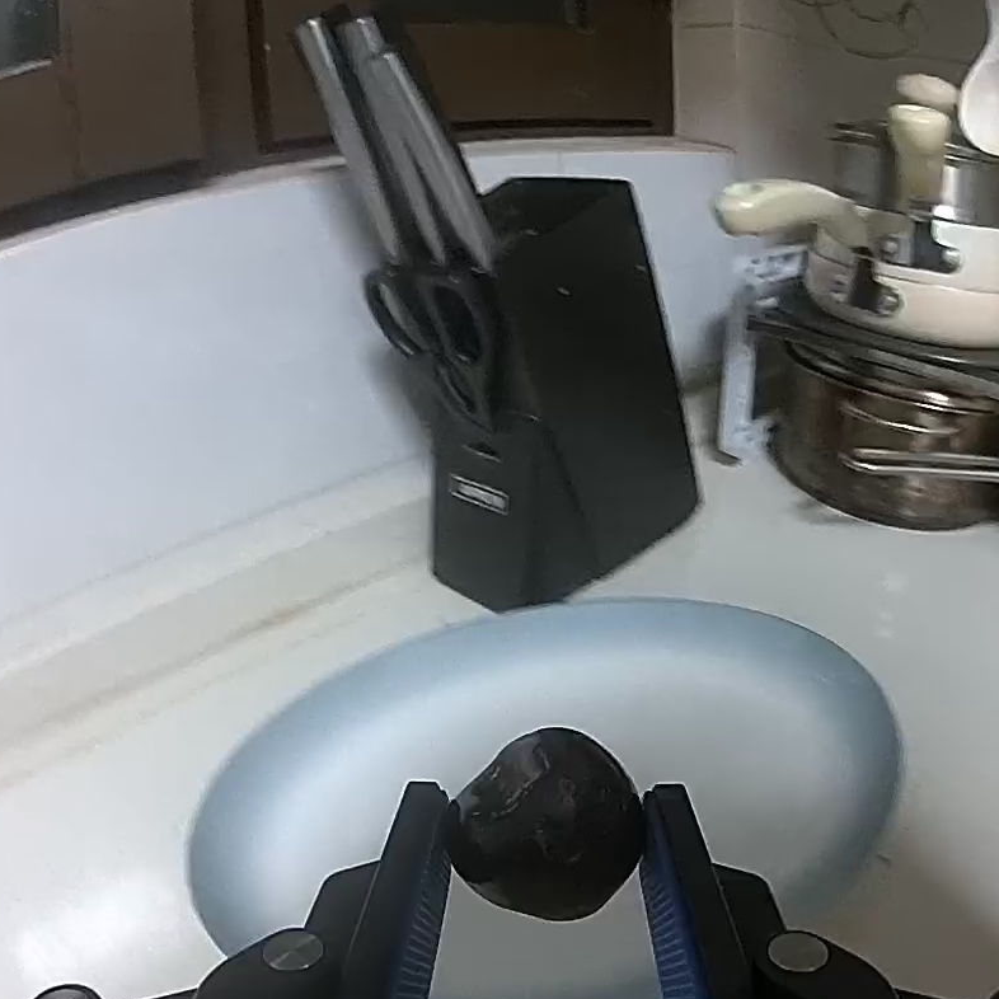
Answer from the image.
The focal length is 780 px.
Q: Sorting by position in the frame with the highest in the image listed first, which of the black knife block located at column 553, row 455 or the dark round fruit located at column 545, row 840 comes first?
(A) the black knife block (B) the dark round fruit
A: A
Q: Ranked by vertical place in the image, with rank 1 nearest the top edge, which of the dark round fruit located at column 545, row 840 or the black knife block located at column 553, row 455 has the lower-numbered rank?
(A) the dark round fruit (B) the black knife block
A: B
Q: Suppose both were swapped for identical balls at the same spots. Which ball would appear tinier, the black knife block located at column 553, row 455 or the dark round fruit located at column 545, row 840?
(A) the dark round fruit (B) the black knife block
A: B
